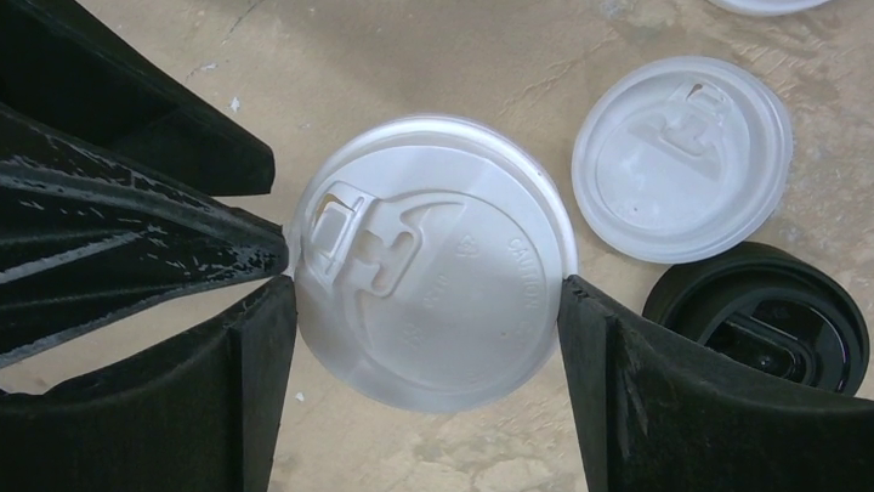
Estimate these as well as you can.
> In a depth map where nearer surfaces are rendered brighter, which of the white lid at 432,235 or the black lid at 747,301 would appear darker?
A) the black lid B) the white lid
A)
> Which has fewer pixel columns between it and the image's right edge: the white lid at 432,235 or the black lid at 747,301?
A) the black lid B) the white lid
A)
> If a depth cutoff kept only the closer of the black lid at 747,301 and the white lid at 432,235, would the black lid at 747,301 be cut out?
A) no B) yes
B)
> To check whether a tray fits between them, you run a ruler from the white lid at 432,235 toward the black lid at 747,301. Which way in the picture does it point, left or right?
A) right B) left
A)
